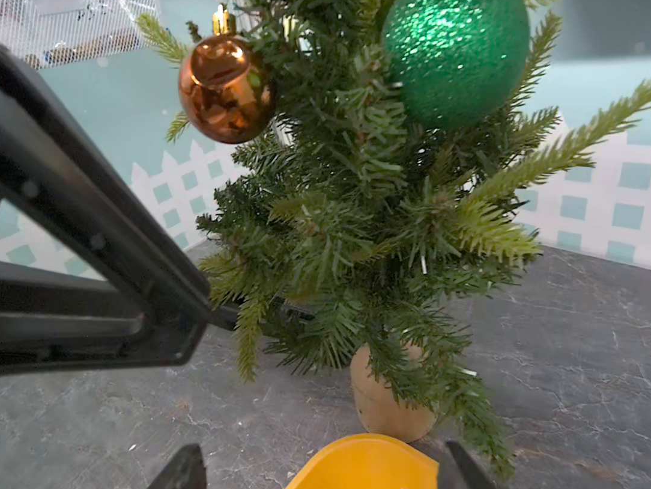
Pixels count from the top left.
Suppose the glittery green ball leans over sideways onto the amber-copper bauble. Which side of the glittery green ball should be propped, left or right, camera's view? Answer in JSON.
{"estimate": "left"}
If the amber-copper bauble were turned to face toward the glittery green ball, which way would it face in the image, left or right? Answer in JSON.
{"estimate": "right"}
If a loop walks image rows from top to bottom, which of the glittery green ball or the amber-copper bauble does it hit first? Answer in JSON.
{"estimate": "the glittery green ball"}
